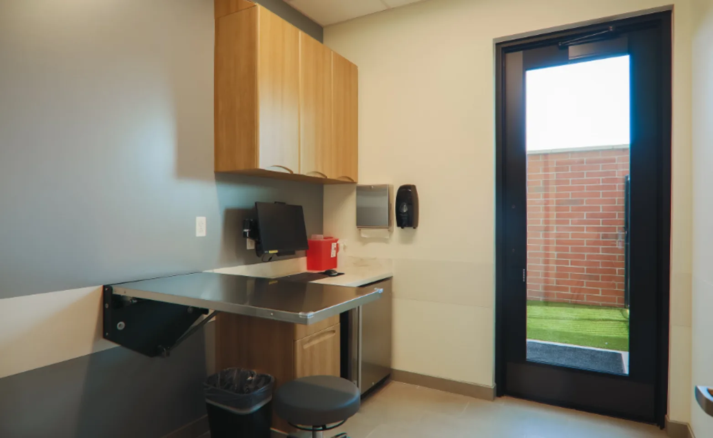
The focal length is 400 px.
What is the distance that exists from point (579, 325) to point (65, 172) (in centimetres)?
315

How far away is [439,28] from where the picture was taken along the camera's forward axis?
10.1 ft

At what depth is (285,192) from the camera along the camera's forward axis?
3092 mm

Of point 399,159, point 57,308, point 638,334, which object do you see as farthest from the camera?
point 399,159

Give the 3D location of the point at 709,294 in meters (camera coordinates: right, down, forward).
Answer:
(1.73, 0.37, 1.99)

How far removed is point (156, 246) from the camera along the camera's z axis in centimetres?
216

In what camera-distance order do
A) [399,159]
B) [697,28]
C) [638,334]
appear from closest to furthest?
1. [697,28]
2. [638,334]
3. [399,159]

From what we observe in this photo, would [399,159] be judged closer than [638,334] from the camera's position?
No

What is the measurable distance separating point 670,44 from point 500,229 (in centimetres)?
150

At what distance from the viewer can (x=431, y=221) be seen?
10.2ft

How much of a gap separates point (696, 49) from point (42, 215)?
11.0 feet

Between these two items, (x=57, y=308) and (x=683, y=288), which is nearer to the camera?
(x=57, y=308)

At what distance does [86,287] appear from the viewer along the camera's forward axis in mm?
1865

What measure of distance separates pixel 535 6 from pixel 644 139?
1134mm

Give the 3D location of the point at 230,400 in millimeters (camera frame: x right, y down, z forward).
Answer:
(-637, 921, 2053)

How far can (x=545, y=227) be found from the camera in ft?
9.45

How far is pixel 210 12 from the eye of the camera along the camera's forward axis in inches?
97.2

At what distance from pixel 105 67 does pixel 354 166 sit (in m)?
1.89

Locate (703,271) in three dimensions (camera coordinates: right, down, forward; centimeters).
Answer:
(179, 27, 209)

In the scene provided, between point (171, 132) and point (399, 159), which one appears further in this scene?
point (399, 159)

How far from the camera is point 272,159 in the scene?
97.0 inches

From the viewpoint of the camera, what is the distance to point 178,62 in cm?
227

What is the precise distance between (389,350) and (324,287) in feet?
5.07
